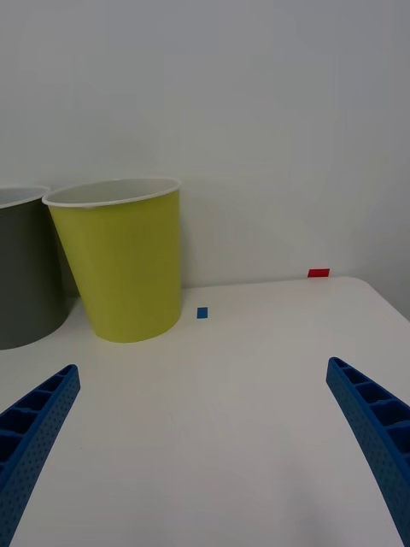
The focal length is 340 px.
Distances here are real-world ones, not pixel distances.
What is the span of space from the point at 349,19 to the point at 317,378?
0.540 m

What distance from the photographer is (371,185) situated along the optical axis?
625 millimetres

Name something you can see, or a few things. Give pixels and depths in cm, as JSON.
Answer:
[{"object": "light green bin", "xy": [124, 261], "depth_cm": 46.5}]

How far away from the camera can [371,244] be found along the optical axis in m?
0.676

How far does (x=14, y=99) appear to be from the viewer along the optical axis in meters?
0.545

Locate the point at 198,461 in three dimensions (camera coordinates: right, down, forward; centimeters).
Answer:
(-0.3, 18.7, 33.6)

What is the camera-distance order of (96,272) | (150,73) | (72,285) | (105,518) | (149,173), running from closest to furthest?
(105,518) → (96,272) → (150,73) → (149,173) → (72,285)

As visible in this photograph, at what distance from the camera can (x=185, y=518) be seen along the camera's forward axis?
287mm

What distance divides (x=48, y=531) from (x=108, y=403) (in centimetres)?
14.5

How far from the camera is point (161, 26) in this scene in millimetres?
509

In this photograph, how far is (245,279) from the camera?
2.305ft

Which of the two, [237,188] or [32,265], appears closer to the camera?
[32,265]

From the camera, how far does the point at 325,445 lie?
1.126ft

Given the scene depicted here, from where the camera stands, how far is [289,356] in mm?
476

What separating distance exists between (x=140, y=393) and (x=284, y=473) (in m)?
0.195

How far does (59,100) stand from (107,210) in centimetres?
26.9

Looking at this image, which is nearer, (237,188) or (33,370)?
(33,370)

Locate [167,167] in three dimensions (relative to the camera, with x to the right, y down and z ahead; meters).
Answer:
(-0.060, -0.193, 0.601)
